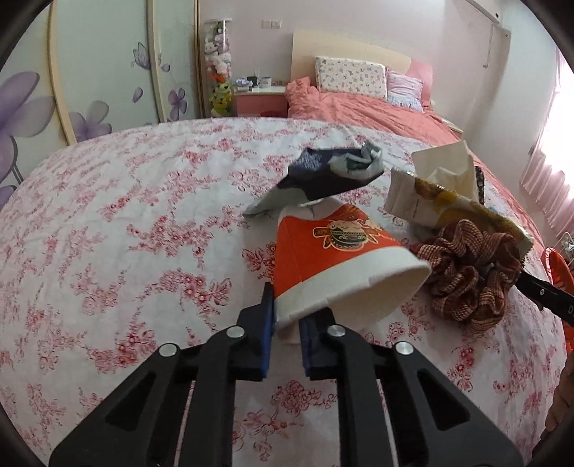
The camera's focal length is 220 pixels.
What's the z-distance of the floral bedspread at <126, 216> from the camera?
From the viewpoint of this photo, the floral bedspread at <126, 216> is 7.1 inches away.

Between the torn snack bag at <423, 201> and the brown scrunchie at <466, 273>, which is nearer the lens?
The nearer to the camera, of the brown scrunchie at <466, 273> and the torn snack bag at <423, 201>, is the brown scrunchie.

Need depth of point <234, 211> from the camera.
Point <234, 211> appears at a camera distance of 7.6 inches.

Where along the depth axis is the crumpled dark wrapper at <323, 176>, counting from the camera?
The distance from the camera to the crumpled dark wrapper at <323, 176> is 4.8 inches.

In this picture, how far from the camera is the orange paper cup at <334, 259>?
The estimated depth of the orange paper cup at <334, 259> from the camera is 3.9 inches.

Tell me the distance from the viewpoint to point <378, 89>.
In this image, the depth of point <378, 89> is roughly 61.0 inches.

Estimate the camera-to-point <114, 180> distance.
The estimated depth of point <114, 180> from the camera is 8.7 inches.

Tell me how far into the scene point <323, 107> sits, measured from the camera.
Along the camera's viewing axis, point <323, 107> is 47.4 inches out.

